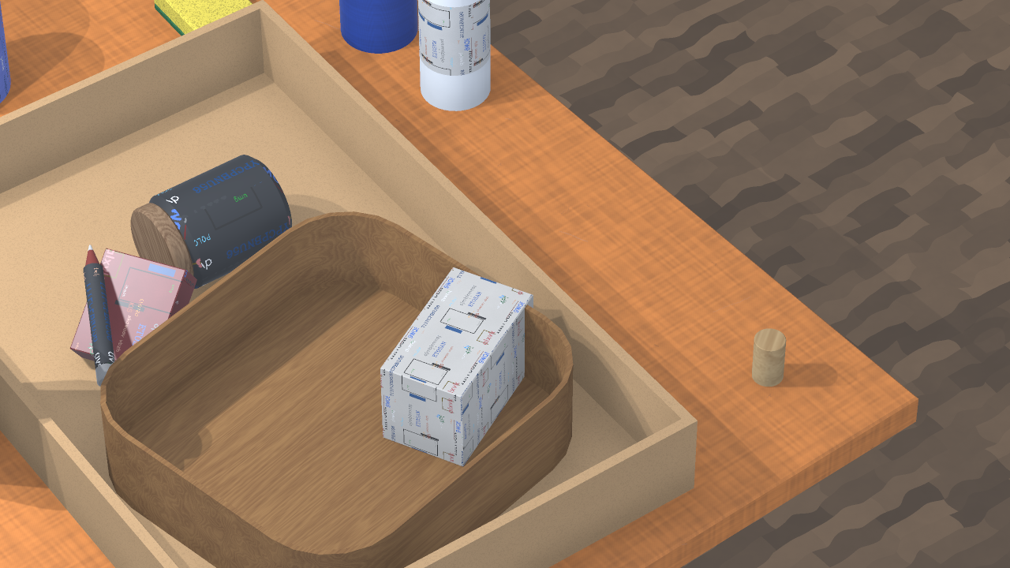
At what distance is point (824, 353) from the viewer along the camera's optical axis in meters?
2.81

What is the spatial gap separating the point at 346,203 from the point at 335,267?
101 mm

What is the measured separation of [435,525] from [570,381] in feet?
0.53

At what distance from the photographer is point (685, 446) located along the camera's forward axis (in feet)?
8.73

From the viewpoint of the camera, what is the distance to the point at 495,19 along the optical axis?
418.9 centimetres

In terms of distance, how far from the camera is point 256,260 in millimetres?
2767

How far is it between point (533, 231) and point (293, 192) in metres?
0.20

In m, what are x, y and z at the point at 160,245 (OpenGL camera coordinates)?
(-0.273, 0.030, -2.806)

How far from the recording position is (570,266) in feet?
9.44

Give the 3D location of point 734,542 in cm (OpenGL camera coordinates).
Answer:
(23.3, -26.3, -360.6)

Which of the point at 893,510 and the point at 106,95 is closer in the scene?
the point at 106,95

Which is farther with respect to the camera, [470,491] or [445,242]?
[445,242]

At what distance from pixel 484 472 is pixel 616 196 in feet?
1.27

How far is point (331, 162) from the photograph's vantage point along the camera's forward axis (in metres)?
2.96

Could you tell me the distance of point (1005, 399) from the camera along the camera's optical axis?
3.75m

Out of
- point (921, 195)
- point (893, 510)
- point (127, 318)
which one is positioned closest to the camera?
point (127, 318)

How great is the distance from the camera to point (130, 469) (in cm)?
265.3

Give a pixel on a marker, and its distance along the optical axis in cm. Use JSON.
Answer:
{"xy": [98, 315], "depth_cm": 274.2}

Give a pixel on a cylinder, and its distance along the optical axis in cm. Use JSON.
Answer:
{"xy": [768, 357], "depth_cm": 275.6}
